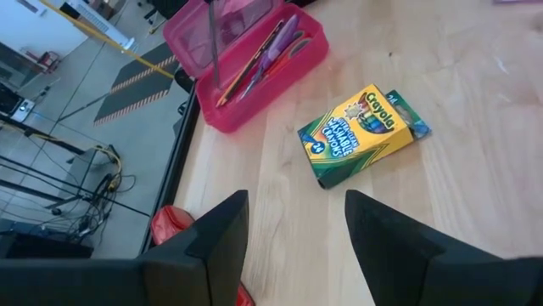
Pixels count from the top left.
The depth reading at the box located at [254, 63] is 45.0 centimeters.
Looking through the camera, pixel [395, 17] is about 34.8 centimeters away.
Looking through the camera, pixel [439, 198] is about 22.5 centimeters away.
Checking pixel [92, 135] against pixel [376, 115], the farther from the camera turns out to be pixel [92, 135].
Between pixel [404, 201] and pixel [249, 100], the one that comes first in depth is pixel [404, 201].
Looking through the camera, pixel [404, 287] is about 6.8 centimeters away.
